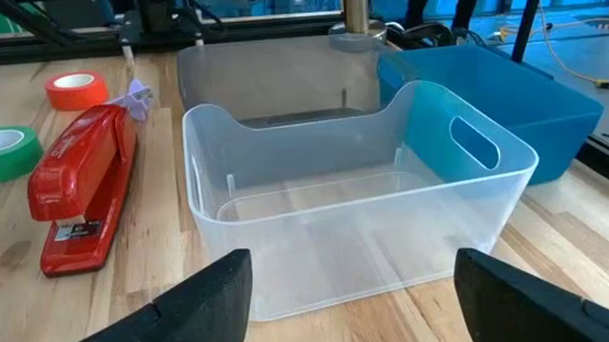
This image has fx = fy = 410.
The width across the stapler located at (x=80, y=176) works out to 70 millimeters.
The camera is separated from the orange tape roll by 463 millimeters.
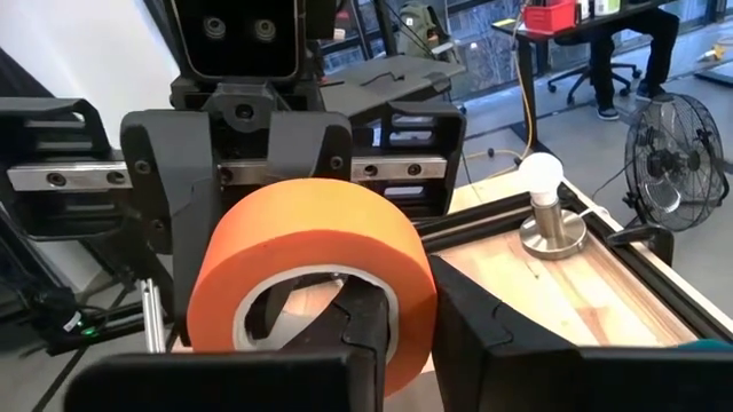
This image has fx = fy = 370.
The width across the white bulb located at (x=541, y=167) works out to 54 millimeters.
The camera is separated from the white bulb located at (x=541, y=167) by 517 millimeters.
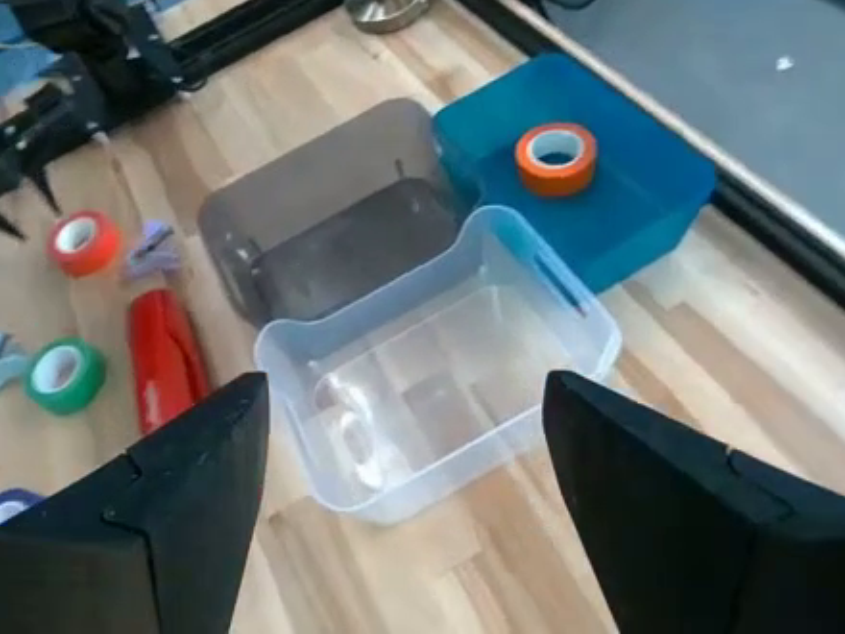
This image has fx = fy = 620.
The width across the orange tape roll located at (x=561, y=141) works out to 61 millimeters.
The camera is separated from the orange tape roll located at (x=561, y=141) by 511 millimeters.
